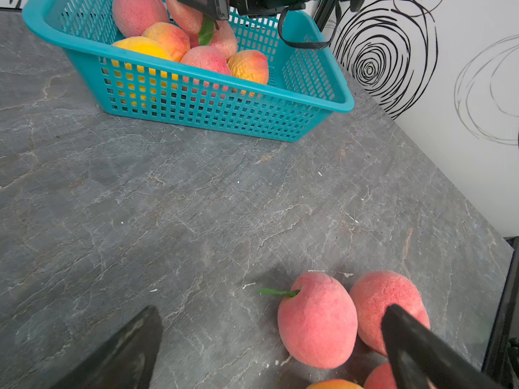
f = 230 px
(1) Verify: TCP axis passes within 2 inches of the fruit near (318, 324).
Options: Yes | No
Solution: No
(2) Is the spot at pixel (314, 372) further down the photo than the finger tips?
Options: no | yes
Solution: yes
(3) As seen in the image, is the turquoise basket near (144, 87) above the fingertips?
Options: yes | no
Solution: yes
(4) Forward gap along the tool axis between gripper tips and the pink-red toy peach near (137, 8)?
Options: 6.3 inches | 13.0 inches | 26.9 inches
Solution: 13.0 inches
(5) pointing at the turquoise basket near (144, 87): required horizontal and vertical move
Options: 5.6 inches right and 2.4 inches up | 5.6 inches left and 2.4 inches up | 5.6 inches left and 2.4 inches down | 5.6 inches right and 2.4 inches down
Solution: 5.6 inches left and 2.4 inches up
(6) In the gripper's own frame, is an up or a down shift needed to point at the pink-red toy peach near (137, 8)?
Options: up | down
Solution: up
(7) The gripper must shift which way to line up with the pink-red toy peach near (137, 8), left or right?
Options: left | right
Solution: left
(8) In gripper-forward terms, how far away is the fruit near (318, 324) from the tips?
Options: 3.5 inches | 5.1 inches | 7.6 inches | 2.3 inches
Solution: 2.3 inches
